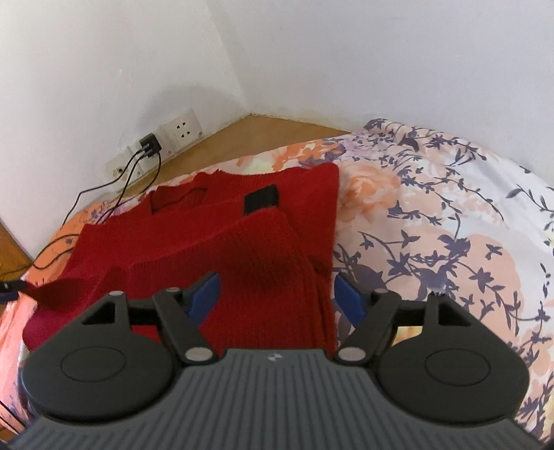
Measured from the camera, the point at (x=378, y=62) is 0.294 m away.
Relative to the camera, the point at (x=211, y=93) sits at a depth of 0.614 m.
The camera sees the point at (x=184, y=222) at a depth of 0.318 m.
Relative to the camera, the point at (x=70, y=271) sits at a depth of 0.311 m.
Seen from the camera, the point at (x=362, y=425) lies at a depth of 0.034 m.
